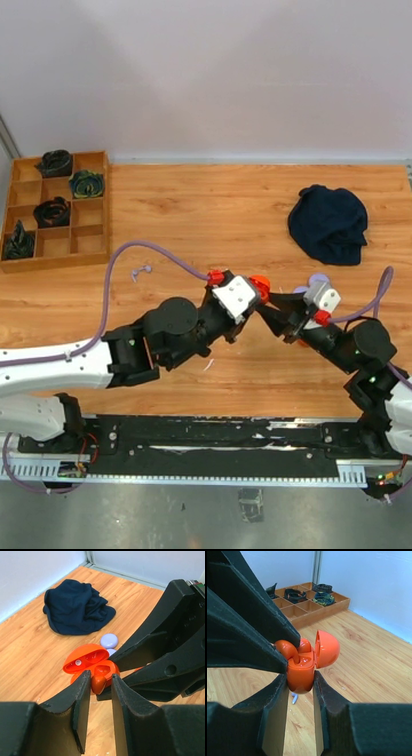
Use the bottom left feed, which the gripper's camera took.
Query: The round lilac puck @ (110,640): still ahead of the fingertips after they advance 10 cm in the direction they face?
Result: yes
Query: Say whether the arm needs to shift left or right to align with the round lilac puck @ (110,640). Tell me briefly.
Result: For the round lilac puck @ (110,640), it's right.
